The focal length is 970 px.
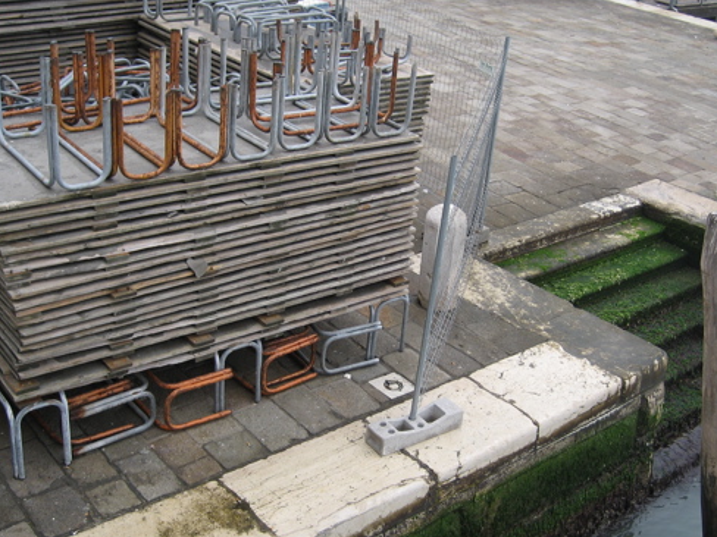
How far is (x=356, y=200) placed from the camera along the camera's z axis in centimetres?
556

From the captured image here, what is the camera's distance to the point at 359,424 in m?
5.52

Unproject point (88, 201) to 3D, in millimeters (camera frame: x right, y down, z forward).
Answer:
(-1256, -311, 4540)

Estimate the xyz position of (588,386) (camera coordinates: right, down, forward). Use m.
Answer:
(1.44, 0.74, 6.04)

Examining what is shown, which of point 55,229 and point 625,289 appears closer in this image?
point 55,229

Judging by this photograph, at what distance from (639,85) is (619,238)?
17.9 feet

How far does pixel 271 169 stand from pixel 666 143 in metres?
7.33

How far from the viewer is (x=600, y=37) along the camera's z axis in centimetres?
1588

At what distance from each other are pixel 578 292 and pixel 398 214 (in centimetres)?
249

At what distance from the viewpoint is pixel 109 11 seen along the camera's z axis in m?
8.65

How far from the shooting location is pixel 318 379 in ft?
19.6

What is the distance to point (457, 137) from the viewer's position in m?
10.4

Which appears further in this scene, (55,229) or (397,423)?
(397,423)

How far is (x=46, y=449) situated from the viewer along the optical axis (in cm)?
512

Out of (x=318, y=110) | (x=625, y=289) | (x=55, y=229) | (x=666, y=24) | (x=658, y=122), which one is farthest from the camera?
(x=666, y=24)

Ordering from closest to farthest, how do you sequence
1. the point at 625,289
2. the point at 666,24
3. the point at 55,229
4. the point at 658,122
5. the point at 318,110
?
the point at 55,229, the point at 318,110, the point at 625,289, the point at 658,122, the point at 666,24

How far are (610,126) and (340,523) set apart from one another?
810 cm

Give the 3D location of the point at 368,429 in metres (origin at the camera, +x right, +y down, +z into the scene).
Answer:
(0.05, 0.88, 5.28)

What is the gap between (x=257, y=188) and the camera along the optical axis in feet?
16.9

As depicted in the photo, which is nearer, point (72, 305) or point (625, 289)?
point (72, 305)

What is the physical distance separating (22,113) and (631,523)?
15.6ft

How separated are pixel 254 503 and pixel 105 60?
2441mm

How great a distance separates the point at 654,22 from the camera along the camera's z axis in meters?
17.3
